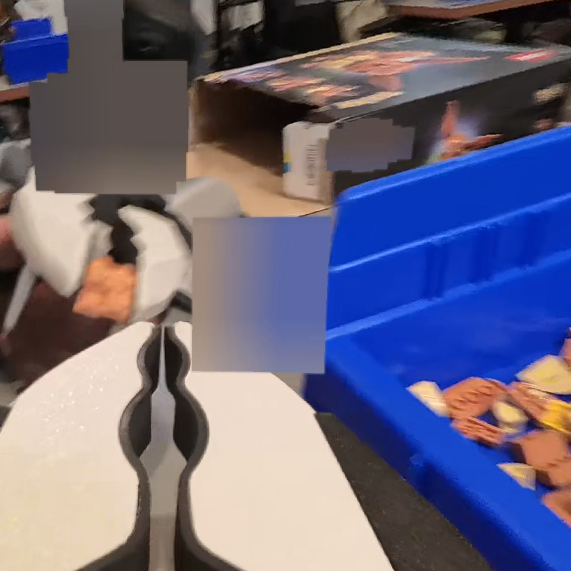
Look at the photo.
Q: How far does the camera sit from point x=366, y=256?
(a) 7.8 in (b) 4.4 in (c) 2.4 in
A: a
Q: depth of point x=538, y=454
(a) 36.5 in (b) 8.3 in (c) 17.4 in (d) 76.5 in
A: b
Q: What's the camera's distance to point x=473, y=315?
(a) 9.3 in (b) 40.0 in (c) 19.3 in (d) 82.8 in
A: a
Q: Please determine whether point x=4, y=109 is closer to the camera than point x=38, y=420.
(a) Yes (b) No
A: b
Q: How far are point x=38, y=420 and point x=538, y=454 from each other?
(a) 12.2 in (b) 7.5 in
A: b
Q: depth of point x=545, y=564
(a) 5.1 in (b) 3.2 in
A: a
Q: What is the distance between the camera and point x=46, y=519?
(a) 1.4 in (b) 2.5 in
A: b
